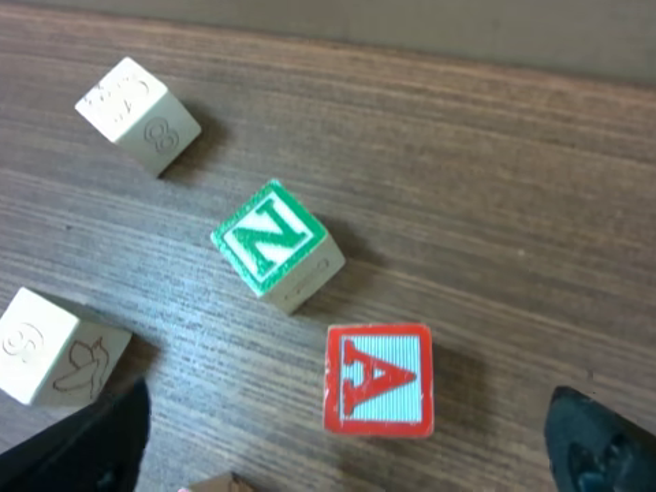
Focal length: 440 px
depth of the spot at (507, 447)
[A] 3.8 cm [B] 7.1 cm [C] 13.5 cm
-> [C]
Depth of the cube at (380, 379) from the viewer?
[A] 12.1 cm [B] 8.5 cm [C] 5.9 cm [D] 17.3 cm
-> [A]
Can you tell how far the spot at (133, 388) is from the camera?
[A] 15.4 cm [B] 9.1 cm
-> [B]
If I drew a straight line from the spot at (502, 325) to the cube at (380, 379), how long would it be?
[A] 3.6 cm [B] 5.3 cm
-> [B]
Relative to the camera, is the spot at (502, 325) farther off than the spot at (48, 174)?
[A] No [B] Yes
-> [A]
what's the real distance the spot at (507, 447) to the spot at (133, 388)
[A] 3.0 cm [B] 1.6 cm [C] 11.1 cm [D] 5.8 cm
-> [C]
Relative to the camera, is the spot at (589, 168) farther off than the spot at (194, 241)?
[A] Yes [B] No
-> [B]
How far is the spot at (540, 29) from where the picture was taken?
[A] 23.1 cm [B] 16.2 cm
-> [B]
